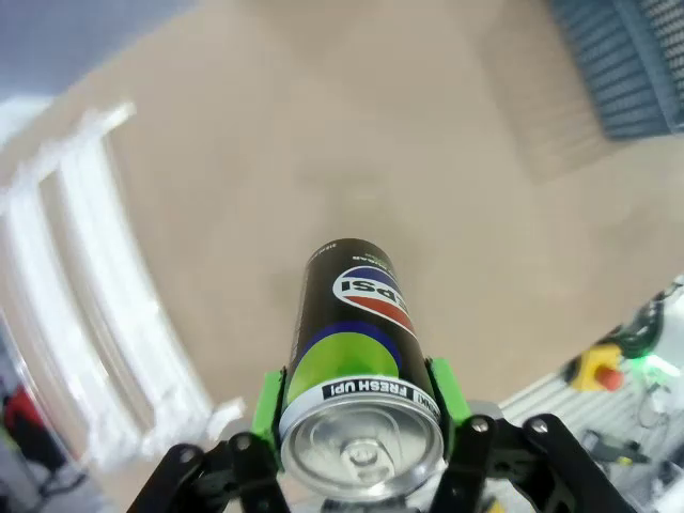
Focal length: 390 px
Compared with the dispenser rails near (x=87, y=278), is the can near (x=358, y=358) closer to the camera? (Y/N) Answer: Y
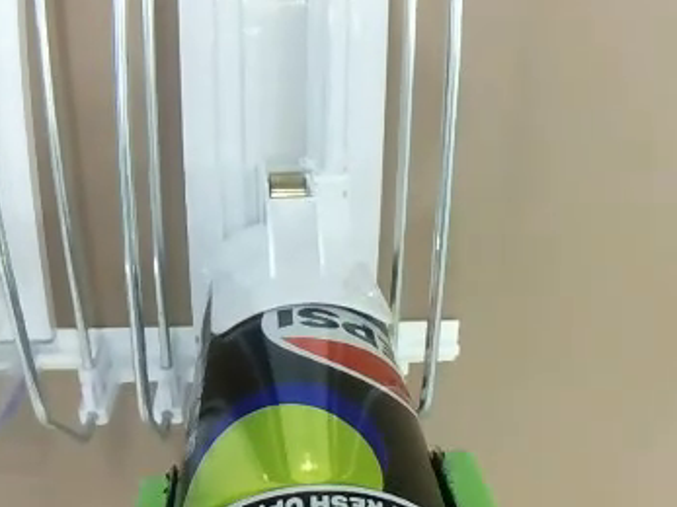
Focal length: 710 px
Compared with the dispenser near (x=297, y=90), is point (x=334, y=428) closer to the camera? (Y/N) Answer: Y
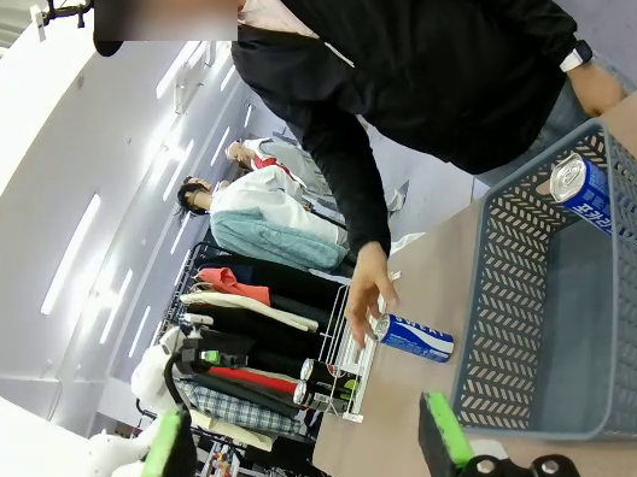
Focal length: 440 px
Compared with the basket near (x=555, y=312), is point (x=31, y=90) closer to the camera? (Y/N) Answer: N
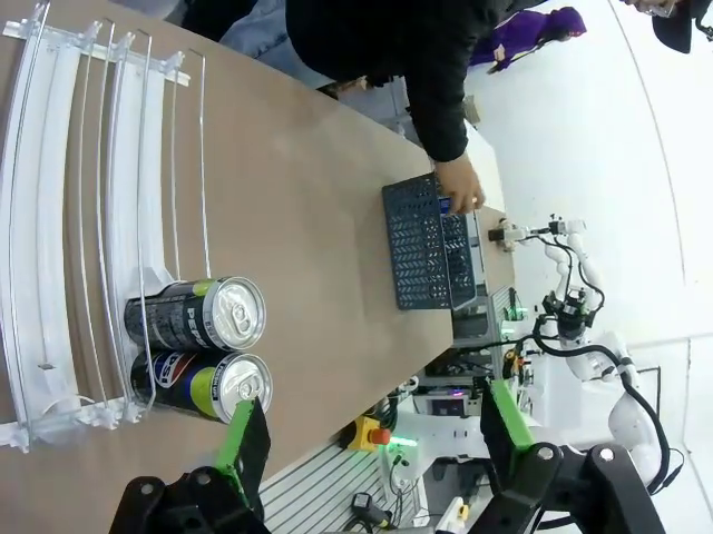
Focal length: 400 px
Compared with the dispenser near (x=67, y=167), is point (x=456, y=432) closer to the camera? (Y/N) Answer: N
